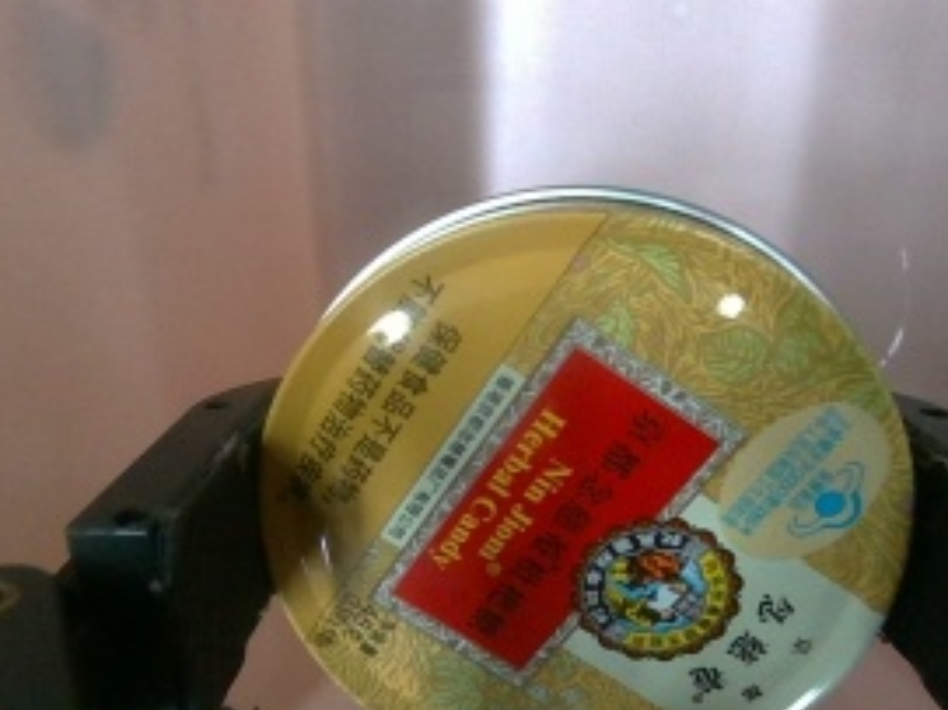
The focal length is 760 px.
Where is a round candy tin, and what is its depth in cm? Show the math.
Pixel: (592, 480)
Edge pixels: (268, 462), (906, 508)
Size in the image = √((906 − 268)² + (508 − 462)²) = 640 px
Real size ≈ 6.7 cm
Distance from the camera = focal length × real size / size in the image = 760 × 6.7 / 640 = 8.0 cm
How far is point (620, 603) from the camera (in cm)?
8.1
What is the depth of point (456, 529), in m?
0.081
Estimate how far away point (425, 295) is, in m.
0.075
